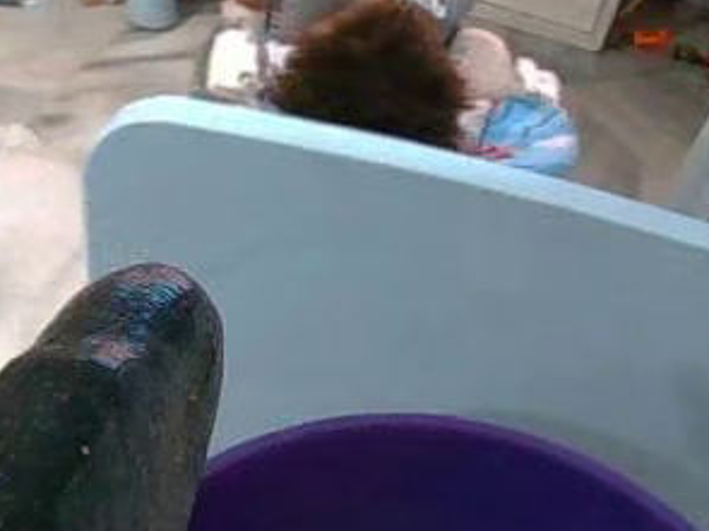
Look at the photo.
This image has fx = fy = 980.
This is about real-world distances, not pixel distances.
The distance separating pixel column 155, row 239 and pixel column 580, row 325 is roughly 7.8 in.
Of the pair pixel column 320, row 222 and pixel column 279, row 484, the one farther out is pixel column 320, row 222.
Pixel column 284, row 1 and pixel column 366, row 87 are 17.2 in apart.
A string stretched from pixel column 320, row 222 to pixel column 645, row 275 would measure 5.9 in.
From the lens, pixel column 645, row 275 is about 17.0 in away.
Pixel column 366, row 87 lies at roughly 35.4 in from the camera.
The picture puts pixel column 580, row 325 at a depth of 17.7 in.
